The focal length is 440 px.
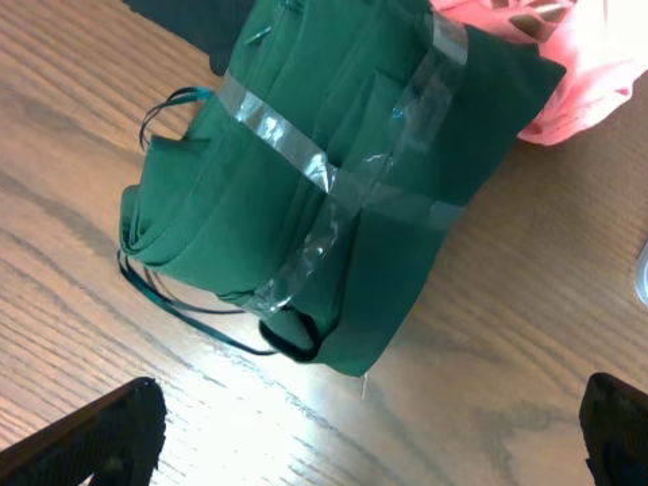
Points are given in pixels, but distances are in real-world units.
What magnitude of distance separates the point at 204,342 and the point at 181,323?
0.051 ft

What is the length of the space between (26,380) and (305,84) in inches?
8.13

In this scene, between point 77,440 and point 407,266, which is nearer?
point 77,440

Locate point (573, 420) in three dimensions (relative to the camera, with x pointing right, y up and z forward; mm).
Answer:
(134, -95, 222)

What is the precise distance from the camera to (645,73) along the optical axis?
229 millimetres

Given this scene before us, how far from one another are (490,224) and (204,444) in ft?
0.620

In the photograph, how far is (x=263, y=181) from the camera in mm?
177

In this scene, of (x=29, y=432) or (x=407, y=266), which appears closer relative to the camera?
(x=407, y=266)

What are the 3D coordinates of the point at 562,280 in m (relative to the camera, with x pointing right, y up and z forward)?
(0.129, -0.020, 0.226)

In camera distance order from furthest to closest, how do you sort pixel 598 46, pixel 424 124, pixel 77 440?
pixel 598 46 > pixel 424 124 > pixel 77 440

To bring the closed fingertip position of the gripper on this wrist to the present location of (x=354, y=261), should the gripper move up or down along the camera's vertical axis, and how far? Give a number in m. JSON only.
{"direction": "up", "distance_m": 0.026}

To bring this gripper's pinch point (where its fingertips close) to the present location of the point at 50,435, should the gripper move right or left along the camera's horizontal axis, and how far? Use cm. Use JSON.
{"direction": "left", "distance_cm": 5.1}

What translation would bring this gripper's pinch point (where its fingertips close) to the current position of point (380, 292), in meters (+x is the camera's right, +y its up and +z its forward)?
(0.017, 0.012, 0.097)

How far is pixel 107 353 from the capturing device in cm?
23.6

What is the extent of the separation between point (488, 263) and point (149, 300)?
17.9 cm

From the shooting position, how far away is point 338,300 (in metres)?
0.191

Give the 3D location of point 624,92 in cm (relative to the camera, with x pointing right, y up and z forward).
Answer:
(15.8, 7.9, 21.5)

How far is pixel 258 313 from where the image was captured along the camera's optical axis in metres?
0.200

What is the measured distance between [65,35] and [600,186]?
0.300 metres

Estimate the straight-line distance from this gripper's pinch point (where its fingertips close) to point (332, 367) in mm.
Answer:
128

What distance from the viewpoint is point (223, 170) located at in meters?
0.175

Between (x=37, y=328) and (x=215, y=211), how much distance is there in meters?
0.138

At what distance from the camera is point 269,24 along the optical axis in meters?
0.169

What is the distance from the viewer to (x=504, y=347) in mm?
225

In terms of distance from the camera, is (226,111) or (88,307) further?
(88,307)

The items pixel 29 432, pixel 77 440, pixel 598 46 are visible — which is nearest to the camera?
pixel 77 440

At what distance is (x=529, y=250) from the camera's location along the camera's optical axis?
227mm
